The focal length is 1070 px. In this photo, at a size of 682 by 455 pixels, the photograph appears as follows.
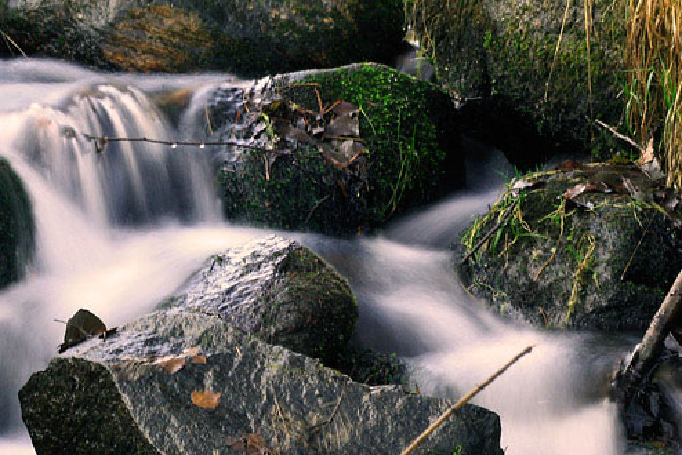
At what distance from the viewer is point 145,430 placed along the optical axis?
284 centimetres

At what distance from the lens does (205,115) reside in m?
5.55

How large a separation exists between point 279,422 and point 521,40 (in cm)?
297

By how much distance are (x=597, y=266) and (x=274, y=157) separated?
1.69m

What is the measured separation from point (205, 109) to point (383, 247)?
4.01 feet

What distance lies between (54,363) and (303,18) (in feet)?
11.7

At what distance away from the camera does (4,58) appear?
21.6ft

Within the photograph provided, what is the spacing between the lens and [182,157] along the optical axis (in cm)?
539

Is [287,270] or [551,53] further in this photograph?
[551,53]

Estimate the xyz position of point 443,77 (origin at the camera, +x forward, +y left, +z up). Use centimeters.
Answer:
(589, -56, 82)

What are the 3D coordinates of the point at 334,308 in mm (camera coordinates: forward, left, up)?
(4021, 25, -304)

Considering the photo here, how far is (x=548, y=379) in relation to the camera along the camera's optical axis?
4.06 m

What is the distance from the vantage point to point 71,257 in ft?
15.9

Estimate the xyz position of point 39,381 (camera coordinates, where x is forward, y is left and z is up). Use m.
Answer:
(3.13, 0.90, -0.46)

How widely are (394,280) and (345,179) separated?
0.69 m

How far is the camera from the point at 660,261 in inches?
173

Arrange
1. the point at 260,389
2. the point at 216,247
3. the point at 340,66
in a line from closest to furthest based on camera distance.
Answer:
the point at 260,389
the point at 216,247
the point at 340,66

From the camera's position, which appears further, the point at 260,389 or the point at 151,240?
the point at 151,240

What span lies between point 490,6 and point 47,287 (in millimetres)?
2611

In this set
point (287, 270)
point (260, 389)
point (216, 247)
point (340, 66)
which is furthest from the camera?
point (340, 66)

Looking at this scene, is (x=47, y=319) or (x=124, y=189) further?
(x=124, y=189)

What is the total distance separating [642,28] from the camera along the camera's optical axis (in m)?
4.36

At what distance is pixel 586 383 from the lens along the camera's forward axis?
13.1 ft
